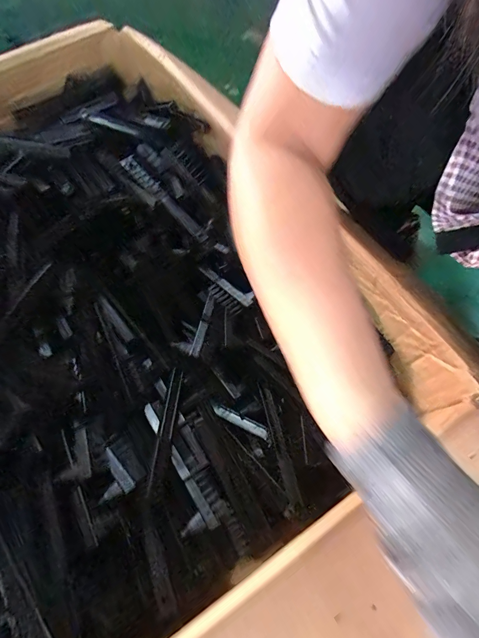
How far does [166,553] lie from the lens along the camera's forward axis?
376 mm

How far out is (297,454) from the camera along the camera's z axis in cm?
40.4

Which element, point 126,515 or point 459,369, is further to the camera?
point 126,515

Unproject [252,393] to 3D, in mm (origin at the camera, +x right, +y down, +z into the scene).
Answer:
(18, 104, 475)

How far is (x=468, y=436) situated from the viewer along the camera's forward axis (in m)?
0.287

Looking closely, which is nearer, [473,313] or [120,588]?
[120,588]

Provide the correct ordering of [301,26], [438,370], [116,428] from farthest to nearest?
[116,428], [438,370], [301,26]

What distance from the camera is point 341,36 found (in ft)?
0.614

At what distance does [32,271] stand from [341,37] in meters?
0.457

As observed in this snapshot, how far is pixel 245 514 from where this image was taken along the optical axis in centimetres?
40.2

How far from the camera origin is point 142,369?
49.7 cm

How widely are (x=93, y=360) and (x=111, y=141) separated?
0.334 meters

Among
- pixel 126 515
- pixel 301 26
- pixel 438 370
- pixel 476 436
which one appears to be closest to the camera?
pixel 301 26

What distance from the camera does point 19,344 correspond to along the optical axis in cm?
43.5

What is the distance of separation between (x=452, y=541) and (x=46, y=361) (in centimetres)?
46.4

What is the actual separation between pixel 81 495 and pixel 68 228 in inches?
14.05

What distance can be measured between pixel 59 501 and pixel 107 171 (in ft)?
1.465

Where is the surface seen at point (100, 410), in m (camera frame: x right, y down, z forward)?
(-0.180, 0.119, 0.439)

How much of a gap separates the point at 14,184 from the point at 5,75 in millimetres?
167

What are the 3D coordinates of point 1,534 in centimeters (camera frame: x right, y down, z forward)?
(-24.7, 22.4, 35.1)

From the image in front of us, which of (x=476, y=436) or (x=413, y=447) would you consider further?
(x=476, y=436)

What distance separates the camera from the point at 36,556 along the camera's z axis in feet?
1.129

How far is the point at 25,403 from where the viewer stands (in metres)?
0.417
